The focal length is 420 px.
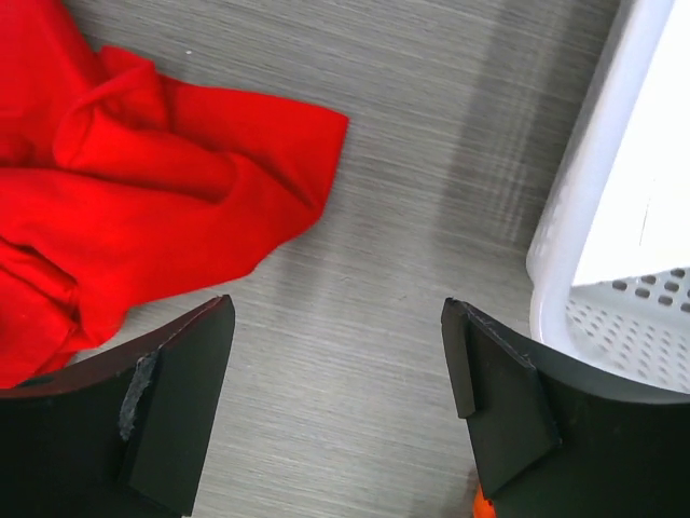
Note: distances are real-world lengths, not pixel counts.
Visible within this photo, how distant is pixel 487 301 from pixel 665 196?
111mm

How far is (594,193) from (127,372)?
0.537 ft

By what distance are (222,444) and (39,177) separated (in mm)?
193

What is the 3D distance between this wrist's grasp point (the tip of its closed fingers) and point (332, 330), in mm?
124

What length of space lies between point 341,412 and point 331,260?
10.1 centimetres

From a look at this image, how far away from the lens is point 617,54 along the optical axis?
0.161 m

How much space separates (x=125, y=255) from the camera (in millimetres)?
207

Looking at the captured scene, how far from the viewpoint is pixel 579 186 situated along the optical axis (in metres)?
0.158

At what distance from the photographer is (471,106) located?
0.255 metres

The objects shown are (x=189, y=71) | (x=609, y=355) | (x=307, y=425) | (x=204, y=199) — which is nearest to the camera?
(x=609, y=355)

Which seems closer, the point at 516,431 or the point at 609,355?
the point at 516,431

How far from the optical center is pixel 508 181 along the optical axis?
0.260m

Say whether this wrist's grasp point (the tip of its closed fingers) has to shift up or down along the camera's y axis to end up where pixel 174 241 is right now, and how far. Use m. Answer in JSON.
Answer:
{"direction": "up", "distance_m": 0.027}

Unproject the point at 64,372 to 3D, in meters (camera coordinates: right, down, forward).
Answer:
(-0.055, 0.022, 0.082)

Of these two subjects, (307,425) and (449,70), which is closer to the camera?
(449,70)

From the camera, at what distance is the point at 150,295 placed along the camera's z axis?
0.208 m

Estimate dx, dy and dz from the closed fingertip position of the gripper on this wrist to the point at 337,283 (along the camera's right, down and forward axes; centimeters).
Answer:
(-0.3, -0.2, 11.7)

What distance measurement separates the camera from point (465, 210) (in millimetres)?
262

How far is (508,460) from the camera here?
0.096 metres

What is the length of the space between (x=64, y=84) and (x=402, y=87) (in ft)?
0.623

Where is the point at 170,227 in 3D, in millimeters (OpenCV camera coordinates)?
(-87, -15, 208)

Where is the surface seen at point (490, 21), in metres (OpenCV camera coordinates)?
(0.085, -0.141, 0.249)

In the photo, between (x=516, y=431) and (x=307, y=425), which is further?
(x=307, y=425)

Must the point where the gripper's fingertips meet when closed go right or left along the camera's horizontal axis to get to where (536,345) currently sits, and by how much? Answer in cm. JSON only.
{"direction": "right", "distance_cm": 4.8}

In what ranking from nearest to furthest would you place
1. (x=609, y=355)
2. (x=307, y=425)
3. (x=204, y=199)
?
(x=609, y=355), (x=204, y=199), (x=307, y=425)

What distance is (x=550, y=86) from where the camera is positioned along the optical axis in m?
0.254
